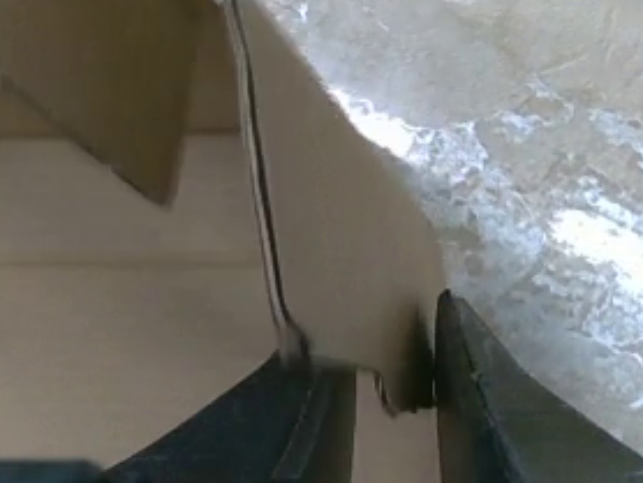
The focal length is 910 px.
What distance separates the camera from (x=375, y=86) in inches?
7.95

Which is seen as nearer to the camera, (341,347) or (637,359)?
(341,347)

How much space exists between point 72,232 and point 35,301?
0.057ft

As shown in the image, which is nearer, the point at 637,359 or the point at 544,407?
the point at 544,407

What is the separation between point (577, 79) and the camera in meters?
0.191

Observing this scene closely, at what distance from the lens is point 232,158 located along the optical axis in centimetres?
20.4

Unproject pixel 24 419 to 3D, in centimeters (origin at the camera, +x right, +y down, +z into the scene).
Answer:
(-6.6, 3.9, 21.0)

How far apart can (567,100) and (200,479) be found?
0.140m

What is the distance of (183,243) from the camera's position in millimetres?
204

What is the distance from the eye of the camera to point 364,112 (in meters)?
0.203

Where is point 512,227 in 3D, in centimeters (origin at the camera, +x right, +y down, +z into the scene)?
(4.1, -0.3, 19.2)

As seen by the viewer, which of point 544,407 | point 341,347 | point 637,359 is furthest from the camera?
point 637,359

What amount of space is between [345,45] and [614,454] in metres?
0.140

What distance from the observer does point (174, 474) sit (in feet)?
0.258

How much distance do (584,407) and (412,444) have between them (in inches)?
1.44

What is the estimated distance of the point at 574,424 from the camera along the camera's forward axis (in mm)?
90

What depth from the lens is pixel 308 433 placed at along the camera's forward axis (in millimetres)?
90

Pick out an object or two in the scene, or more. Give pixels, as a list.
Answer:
- cardboard (338,218)
